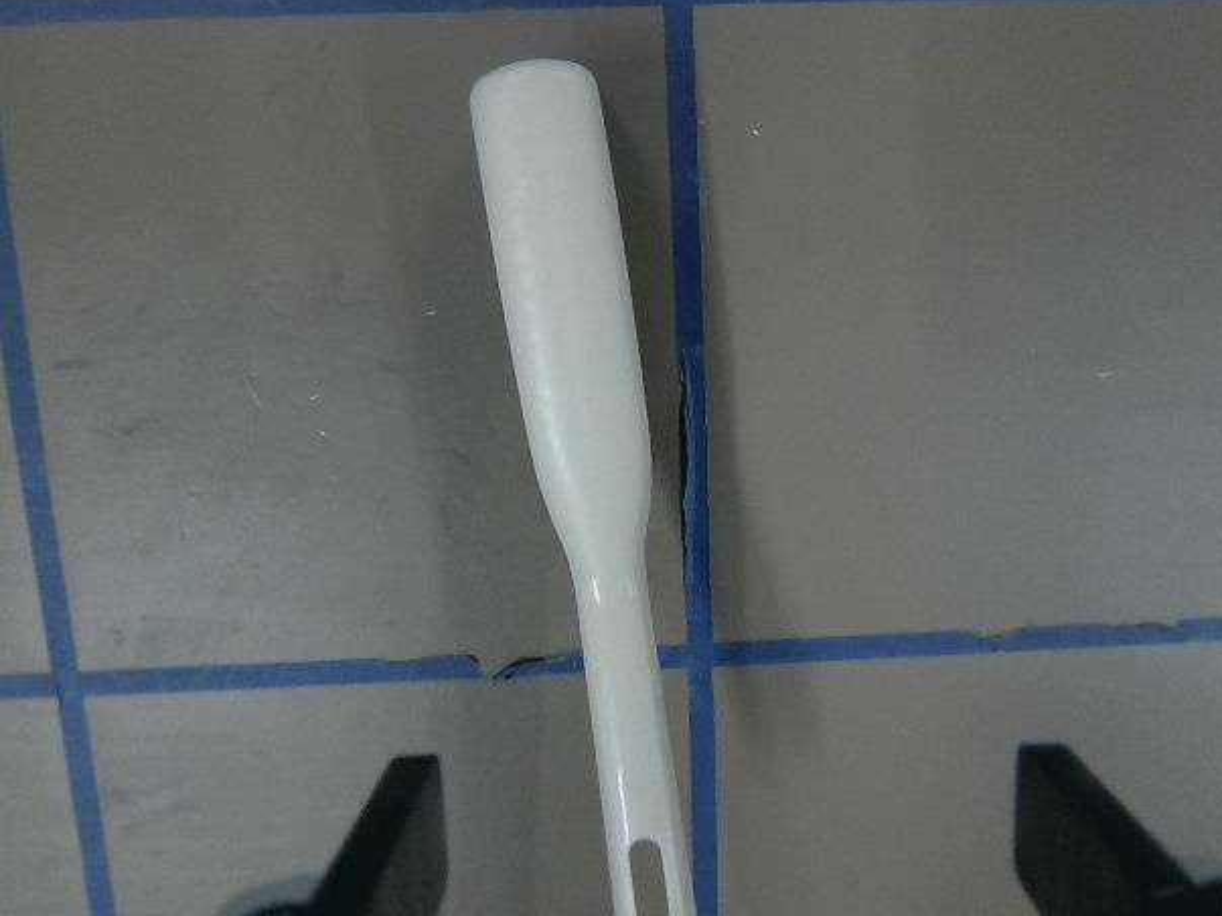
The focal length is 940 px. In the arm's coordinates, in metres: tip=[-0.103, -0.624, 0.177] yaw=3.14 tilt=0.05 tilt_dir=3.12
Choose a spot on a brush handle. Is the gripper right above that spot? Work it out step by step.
Brush handle: pixel (538, 120)
Going straight down, the gripper lands at: (665, 535)
Error right in the picture ≈ -0.036 m
Error up in the picture ≈ 0.137 m
Picture right, in the arm's axes = (cos(yaw), sin(yaw)) = (cos(3.14), sin(3.14)) = (-1.000, 0.002)
Picture up, in the arm's axes = (-sin(yaw), cos(yaw)) = (-0.002, -1.000)
Move = error right · picture right + error up · picture up = -0.036 · (-1.000, 0.002) + 0.137 · (-0.002, -1.000) = (0.036, -0.137) m
Target = tip + move = (-0.103, -0.624) + (0.036, -0.137) = (-0.067, -0.761) m
Length of the move = √(0.036² + (-0.137)²) = 0.142 m
Lined up (within 0.02 m)? 0.142 ≥ 0.02, so no
